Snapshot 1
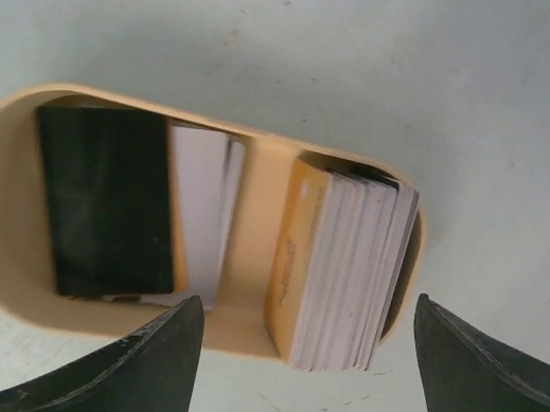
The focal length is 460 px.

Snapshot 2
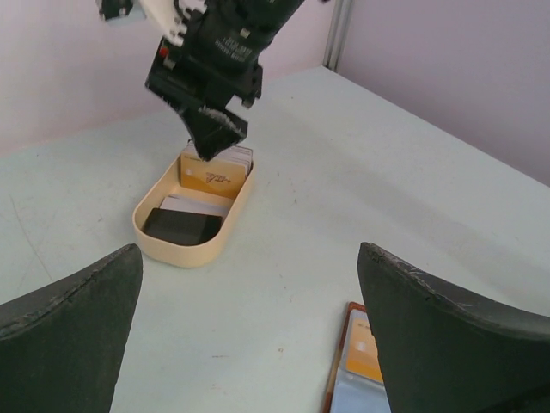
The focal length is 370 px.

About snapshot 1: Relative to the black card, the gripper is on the right.
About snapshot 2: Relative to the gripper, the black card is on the left.
